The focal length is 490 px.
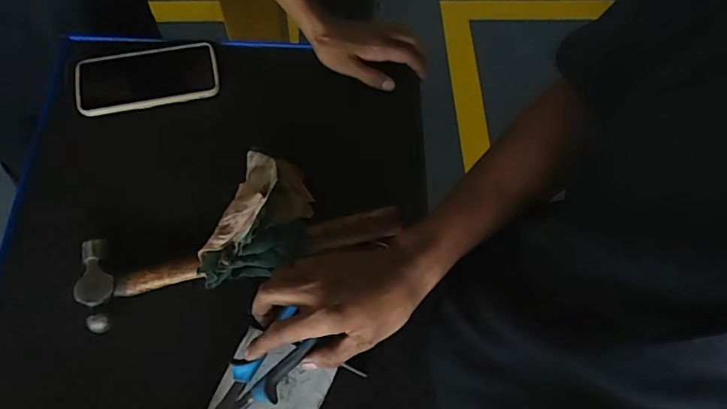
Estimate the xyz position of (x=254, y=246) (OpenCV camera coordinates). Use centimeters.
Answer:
(-11.1, 4.3, 49.8)

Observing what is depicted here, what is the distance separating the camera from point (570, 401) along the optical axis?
27.5cm

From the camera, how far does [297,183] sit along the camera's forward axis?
1.855 feet

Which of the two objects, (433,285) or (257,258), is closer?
(433,285)

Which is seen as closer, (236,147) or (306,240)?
(306,240)

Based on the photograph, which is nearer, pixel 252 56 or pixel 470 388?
pixel 470 388

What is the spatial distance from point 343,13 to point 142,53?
0.703 meters

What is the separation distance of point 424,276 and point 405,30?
13.56 inches

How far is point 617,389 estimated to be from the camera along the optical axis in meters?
0.245

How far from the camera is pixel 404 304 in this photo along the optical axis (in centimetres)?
45.1

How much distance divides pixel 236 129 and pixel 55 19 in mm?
287

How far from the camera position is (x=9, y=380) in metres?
0.464

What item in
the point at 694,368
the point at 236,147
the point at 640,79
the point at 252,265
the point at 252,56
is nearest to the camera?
the point at 694,368

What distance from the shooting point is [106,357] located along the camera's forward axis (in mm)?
477

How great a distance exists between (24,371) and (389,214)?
0.388 metres

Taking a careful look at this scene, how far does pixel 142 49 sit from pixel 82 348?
36.5 cm

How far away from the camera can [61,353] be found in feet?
1.566

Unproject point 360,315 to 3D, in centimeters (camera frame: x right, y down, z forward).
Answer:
(-0.3, 10.1, 44.4)

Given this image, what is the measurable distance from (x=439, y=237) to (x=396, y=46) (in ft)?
0.949

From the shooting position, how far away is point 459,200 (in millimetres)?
447

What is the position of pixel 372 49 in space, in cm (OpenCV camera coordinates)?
(1.2, -19.4, 61.3)

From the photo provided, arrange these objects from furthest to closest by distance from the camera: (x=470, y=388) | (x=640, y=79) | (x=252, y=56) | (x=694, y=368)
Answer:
(x=252, y=56) → (x=640, y=79) → (x=470, y=388) → (x=694, y=368)

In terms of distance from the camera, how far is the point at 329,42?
0.608m
